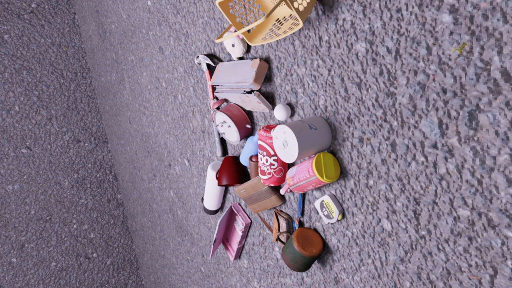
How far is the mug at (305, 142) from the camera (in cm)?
80.6
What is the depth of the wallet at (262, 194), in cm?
101.3
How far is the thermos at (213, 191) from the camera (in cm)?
127.7
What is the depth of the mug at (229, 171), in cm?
113.1
